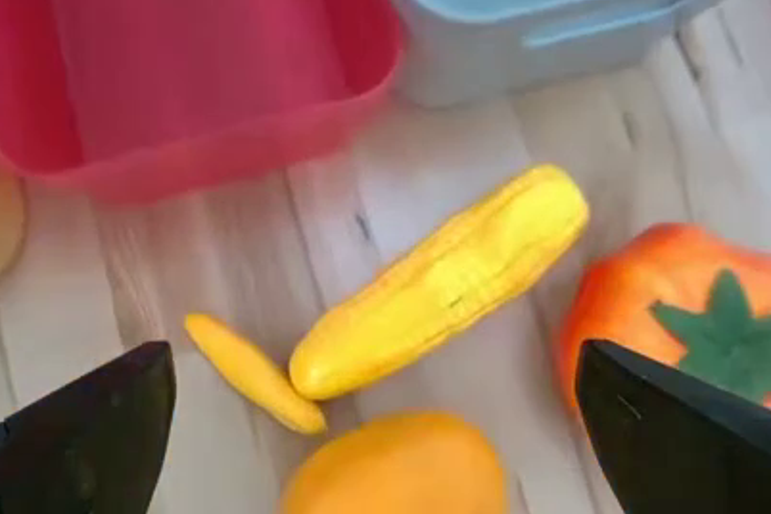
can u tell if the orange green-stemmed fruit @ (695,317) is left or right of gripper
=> Right.
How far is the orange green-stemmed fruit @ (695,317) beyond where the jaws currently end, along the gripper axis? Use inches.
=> Estimated 2.8 in.
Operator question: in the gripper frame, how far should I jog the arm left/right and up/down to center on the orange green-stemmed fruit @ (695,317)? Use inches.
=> Shift 4.0 in to the right and 0.9 in down.
